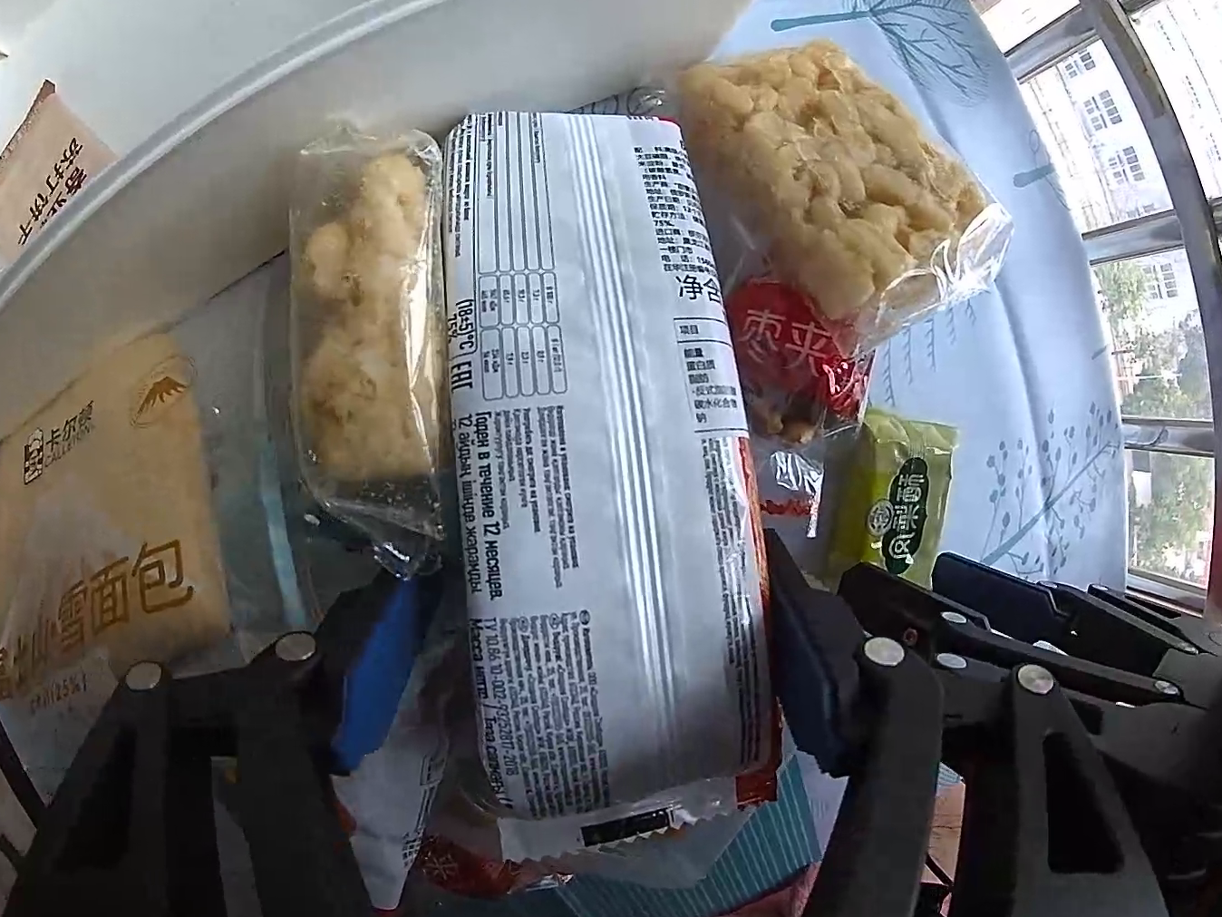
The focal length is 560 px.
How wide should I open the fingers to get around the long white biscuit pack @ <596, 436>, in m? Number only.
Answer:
0.053
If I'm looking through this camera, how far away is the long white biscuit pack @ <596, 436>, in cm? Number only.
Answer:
9.8
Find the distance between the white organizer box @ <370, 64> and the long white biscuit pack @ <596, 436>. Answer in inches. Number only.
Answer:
3.2
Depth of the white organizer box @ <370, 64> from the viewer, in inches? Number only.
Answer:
3.3
